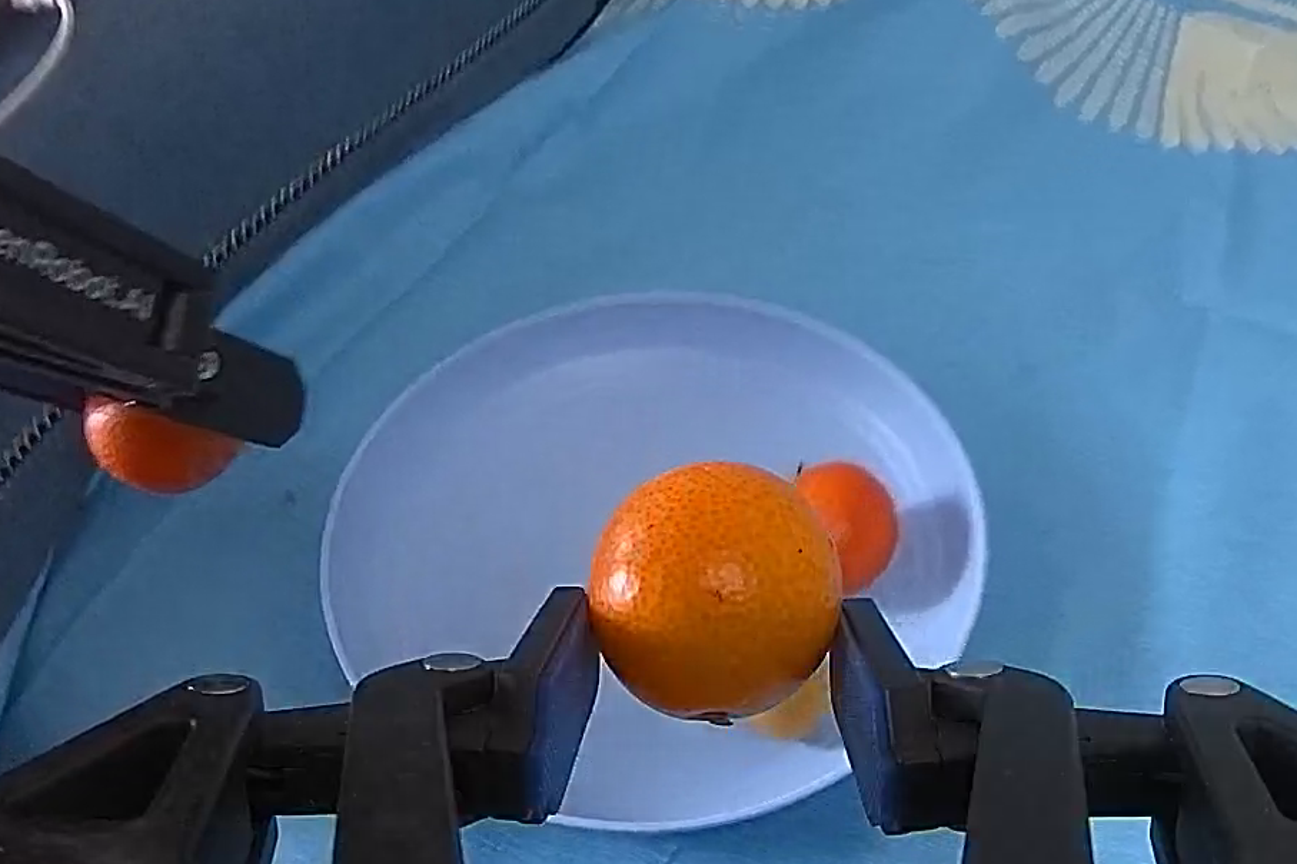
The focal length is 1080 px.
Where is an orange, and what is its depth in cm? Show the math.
Pixel: (715, 574)
Endpoints: (714, 462), (714, 717)
Size in pixels = 717 − 462 = 255 px
Real size ≈ 3.2 cm
Depth = focal length × real size / size in pixels = 1080 × 3.2 / 255 = 13.6 cm
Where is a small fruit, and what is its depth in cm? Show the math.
Pixel: (851, 497)
Endpoints: (831, 462), (881, 573)
Size in pixels = √((881 − 831)² + (573 − 462)²) = 122 px
Real size ≈ 3.5 cm
Depth = focal length × real size / size in pixels = 1080 × 3.5 / 122 = 31.0 cm
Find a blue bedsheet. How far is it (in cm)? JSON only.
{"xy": [1280, 419], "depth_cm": 35.1}
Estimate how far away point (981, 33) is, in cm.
51.8
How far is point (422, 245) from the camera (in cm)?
43.8
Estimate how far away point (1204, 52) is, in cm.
50.6
